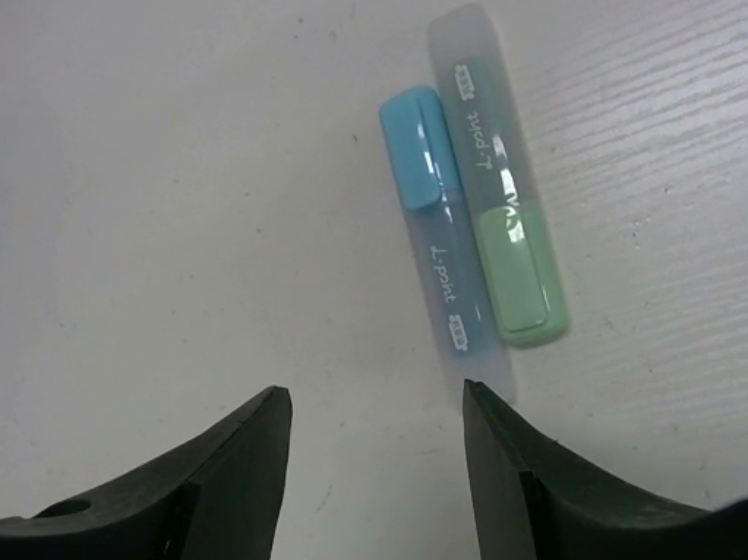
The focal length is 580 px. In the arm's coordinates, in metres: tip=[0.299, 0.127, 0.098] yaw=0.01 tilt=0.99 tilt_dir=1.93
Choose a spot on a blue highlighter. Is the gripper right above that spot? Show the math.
Blue highlighter: at (473, 354)
Where the gripper would land: (475, 377)
Gap right in the picture ≈ 0.003 m
Gap up in the picture ≈ 0.009 m
Picture right, in the arm's axes = (cos(yaw), sin(yaw)) = (cos(0.01), sin(0.01)) = (1.000, 0.010)
Picture up, in the arm's axes = (-sin(yaw), cos(yaw)) = (-0.010, 1.000)
Move = gap right × picture right + gap up × picture up = 0.003 × (1.000, 0.010) + 0.009 × (-0.010, 1.000) = (0.003, 0.009) m
Target = tip + move = (0.299, 0.127) + (0.003, 0.009) = (0.302, 0.136) m
Distance to move = √(0.003² + 0.009²) = 0.009 m
Lined up (within 0.02 m)? 0.009 < 0.02, so yes
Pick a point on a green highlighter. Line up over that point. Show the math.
Green highlighter: at (515, 250)
Where the gripper would land: (475, 377)
Gap right in the picture ≈ 0.021 m
Gap up in the picture ≈ 0.043 m
Picture right, in the arm's axes = (cos(yaw), sin(yaw)) = (cos(0.01), sin(0.01)) = (1.000, 0.010)
Picture up, in the arm's axes = (-sin(yaw), cos(yaw)) = (-0.010, 1.000)
Move = gap right × picture right + gap up × picture up = 0.021 × (1.000, 0.010) + 0.043 × (-0.010, 1.000) = (0.021, 0.043) m
Target = tip + move = (0.299, 0.127) + (0.021, 0.043) = (0.320, 0.170) m
Distance to move = √(0.021² + 0.043²) = 0.048 m
Lined up already (within 0.02 m)? 0.048 ≥ 0.02, so no
